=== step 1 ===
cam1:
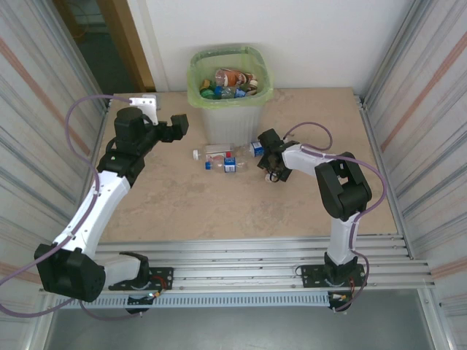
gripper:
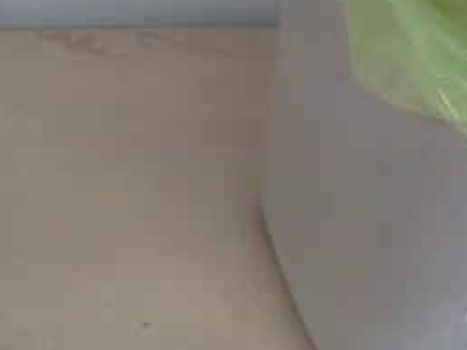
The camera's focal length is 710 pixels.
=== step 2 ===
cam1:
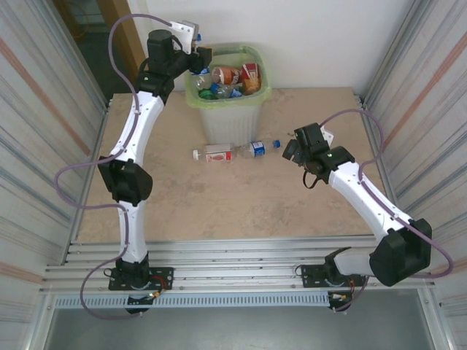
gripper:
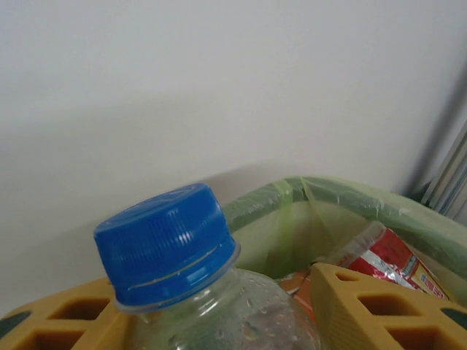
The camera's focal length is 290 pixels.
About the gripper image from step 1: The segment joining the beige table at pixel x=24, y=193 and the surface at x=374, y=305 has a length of 25 cm.
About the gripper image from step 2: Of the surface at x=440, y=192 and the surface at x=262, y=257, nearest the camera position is the surface at x=262, y=257.
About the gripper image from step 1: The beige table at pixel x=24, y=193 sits 48 cm from the camera.
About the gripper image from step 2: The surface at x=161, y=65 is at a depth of 29 cm.
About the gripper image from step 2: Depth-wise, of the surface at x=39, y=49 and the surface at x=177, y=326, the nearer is the surface at x=177, y=326.
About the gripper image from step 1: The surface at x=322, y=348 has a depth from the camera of 41 cm.
